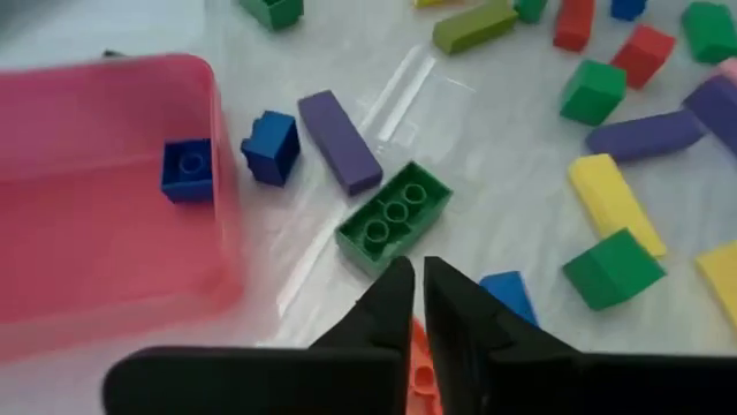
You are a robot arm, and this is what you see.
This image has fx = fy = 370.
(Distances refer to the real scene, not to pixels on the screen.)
[INFO] Euclidean distance the spot at [289, 111] to the spot at [554, 88]: 20.6cm
[INFO] range to the spot at [598, 220]: 23.3cm
[INFO] depth reading for the spot at [427, 133]: 26.4cm
[INFO] the spot at [589, 81] depth (from camera): 25.5cm
